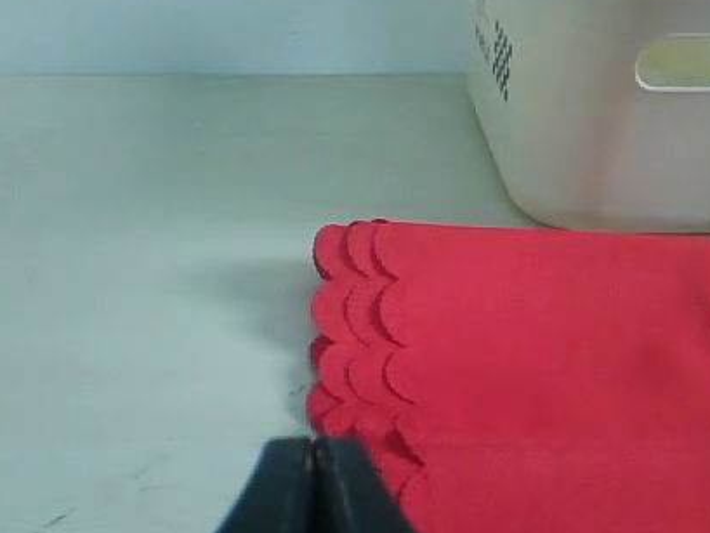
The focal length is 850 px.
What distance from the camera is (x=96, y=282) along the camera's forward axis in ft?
1.443

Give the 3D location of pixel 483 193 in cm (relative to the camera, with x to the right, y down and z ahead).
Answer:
(7.7, -4.4, 52.0)

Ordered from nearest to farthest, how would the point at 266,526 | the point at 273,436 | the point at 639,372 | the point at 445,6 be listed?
1. the point at 266,526
2. the point at 273,436
3. the point at 639,372
4. the point at 445,6

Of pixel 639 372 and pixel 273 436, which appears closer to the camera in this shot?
pixel 273 436

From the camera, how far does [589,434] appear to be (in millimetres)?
353

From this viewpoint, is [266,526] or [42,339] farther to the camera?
[42,339]

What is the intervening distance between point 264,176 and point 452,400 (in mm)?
226

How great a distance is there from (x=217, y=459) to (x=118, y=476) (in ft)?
0.129

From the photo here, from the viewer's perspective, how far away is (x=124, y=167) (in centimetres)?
54.2

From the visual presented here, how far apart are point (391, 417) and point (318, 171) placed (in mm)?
227

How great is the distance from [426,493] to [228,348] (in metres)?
0.125

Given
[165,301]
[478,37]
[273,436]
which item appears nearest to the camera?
[273,436]

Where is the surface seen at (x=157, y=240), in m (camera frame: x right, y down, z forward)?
(-0.111, -0.015, 0.474)

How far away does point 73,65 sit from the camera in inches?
25.70

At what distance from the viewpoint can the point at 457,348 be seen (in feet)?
1.285

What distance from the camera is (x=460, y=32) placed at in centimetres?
65.1

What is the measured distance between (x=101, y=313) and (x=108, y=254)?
0.052 meters

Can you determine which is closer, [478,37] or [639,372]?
[639,372]

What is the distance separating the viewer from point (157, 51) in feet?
2.131

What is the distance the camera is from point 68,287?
1.432 ft

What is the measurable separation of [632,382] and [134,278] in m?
0.249

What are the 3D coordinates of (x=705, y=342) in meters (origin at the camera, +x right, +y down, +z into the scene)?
(0.161, 0.035, 0.404)

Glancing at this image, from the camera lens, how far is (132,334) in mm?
407
